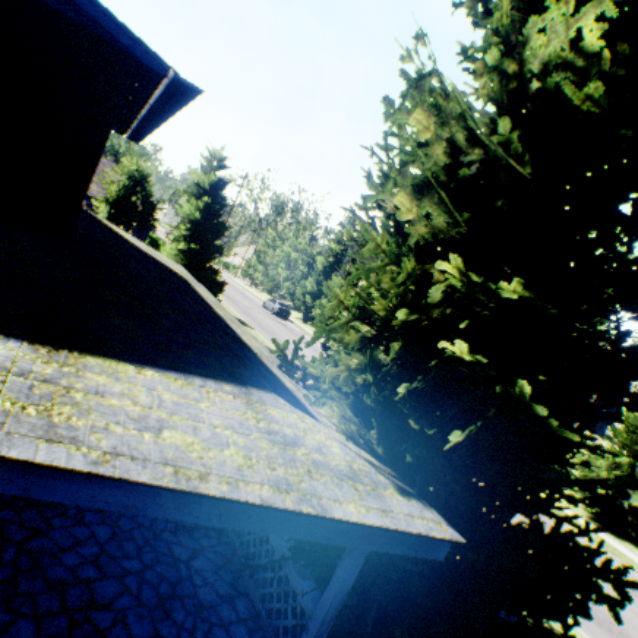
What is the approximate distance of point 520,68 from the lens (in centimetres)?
576

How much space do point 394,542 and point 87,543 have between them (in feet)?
15.5

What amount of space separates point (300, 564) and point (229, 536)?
2429 millimetres

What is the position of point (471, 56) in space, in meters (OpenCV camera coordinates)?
(2.17, -3.76, 6.94)

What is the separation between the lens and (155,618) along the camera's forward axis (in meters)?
6.14

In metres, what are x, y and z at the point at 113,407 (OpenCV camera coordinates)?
(-1.95, 0.84, 4.30)

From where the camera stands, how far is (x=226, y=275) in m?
75.9

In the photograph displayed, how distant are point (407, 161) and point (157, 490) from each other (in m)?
4.94

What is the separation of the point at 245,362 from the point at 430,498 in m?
4.15

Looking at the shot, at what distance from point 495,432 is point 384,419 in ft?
5.41

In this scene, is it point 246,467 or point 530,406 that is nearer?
point 246,467

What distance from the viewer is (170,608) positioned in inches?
253

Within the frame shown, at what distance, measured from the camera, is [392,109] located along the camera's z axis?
6.45 metres

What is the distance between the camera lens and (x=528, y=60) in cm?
574

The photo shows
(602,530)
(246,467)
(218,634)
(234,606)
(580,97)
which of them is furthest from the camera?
(602,530)

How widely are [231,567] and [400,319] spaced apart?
5.14 metres

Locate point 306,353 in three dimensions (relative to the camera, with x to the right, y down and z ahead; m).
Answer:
(-1.04, 2.64, 35.31)

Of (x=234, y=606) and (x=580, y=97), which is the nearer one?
(x=580, y=97)

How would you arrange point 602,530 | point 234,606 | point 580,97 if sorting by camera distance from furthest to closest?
point 602,530
point 234,606
point 580,97

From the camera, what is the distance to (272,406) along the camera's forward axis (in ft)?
19.9

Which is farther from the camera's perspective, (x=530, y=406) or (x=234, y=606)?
(x=234, y=606)

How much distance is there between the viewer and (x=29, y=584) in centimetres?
572

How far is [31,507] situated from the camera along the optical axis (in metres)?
7.01
